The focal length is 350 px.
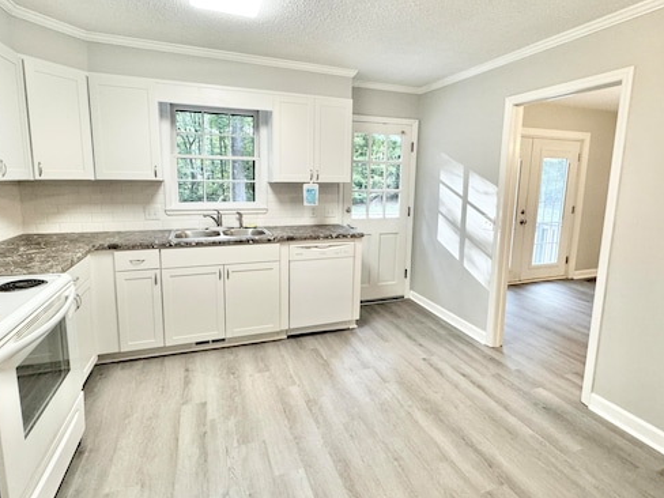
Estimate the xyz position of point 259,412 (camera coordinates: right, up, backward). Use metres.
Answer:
(-0.46, -1.02, -2.26)

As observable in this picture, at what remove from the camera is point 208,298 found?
9.39ft

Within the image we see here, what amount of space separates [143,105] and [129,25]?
56 cm

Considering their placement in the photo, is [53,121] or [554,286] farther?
[554,286]

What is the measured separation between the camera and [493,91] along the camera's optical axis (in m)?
2.96

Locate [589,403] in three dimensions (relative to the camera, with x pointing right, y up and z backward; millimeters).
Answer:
(1694, -1006, -2397)

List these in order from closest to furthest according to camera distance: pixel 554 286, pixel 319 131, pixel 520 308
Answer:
pixel 319 131 → pixel 520 308 → pixel 554 286

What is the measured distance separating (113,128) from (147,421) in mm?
2127

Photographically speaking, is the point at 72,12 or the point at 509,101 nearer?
the point at 72,12

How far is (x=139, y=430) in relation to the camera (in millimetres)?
2074

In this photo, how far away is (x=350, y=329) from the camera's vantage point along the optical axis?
3453mm

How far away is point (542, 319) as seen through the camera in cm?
382

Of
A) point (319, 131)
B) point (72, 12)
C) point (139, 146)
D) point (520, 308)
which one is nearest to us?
point (72, 12)

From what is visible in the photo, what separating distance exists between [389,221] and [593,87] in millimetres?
2257

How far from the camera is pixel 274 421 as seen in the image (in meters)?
2.19

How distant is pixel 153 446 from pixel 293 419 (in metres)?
0.77

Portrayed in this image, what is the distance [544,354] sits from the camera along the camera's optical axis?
3073 mm

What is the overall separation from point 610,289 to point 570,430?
894mm

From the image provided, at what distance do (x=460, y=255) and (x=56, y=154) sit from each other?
3.50 meters

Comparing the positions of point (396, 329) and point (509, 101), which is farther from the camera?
point (396, 329)

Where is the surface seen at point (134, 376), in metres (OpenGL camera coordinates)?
(-1.45, -0.92, -2.61)

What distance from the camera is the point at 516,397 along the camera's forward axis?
8.11 ft

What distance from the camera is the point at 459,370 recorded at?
9.16ft
